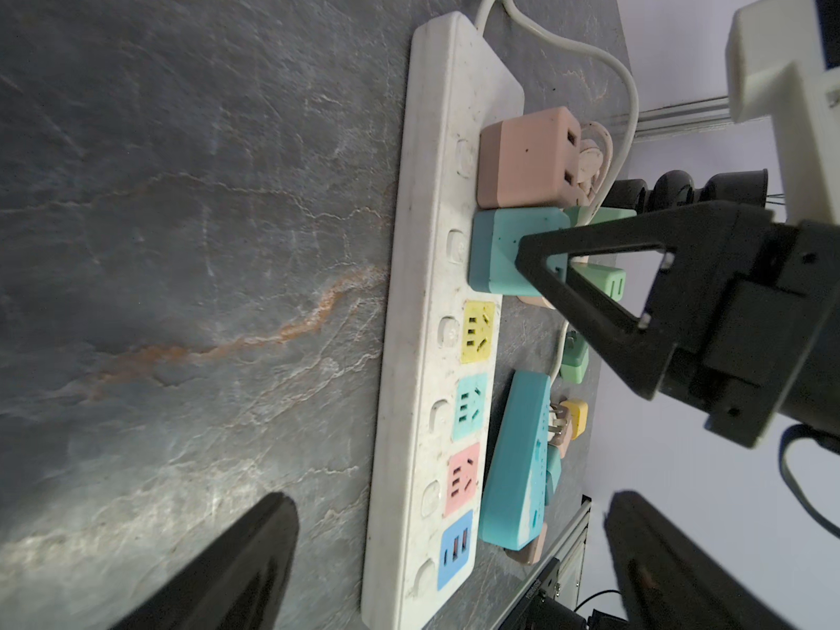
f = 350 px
**Suppose a depth-based mist overlay is applied to the picture. Which of the white power strip or the teal socket block at (512, 510) would be hidden less by the mist?
Options: the teal socket block | the white power strip**
the white power strip

**A laser rangefinder at the camera fires one pulse that strikes both the white power strip and the teal socket block at (512, 510). Does the reflection off the white power strip come back later?
Options: yes | no**
no

**If you pan a magnifier downward starting at the photo's top edge, which of the teal socket block at (512, 510) or the white power strip does it pass over first?
Options: the white power strip | the teal socket block**
the white power strip

